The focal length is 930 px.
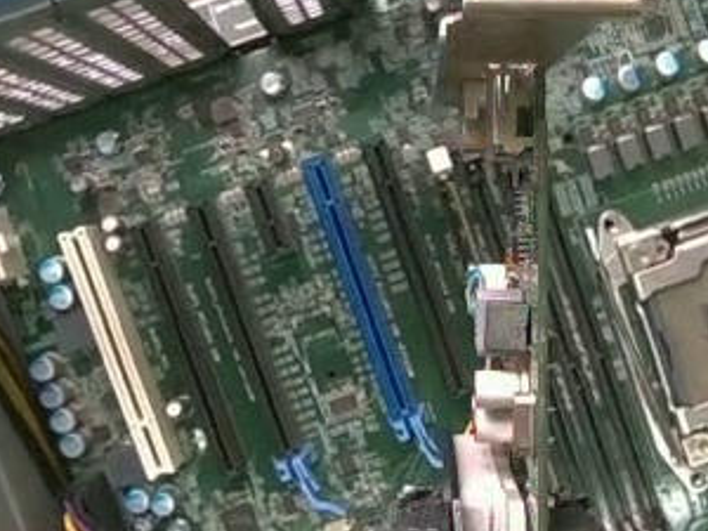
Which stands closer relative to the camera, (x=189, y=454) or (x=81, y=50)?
(x=81, y=50)

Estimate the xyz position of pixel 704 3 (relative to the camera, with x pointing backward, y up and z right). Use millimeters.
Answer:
(-302, 88, 118)

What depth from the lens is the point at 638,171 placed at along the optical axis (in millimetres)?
306

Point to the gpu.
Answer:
(501, 390)

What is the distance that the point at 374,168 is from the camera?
0.302 m

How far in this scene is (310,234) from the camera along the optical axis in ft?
1.032

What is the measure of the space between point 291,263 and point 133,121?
71mm

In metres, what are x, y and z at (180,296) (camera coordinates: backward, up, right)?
(-0.314, -0.010, -0.056)

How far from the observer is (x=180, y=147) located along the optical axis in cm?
31.6

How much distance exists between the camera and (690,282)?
305mm

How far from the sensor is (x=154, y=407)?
1.018 feet

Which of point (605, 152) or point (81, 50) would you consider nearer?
point (81, 50)

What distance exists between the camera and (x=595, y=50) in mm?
305

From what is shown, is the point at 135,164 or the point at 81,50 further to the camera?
the point at 135,164

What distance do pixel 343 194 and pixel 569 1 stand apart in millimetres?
201

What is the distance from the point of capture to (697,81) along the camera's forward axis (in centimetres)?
30.3

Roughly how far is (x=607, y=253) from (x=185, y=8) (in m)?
0.156
